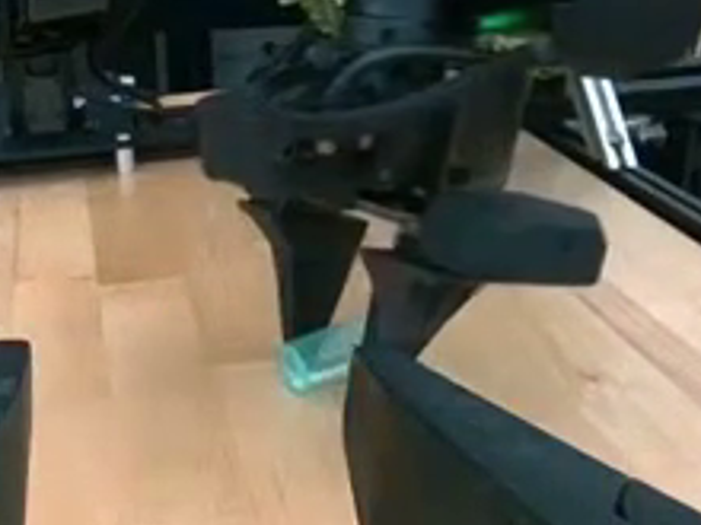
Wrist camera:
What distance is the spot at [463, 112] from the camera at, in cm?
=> 37.9 cm
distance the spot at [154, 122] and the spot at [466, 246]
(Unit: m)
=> 0.477 m
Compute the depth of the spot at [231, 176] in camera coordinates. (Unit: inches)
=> 16.0 in
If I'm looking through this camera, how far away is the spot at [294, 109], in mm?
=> 376 mm
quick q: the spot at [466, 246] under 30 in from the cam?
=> yes
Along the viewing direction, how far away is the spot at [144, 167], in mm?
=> 780 mm
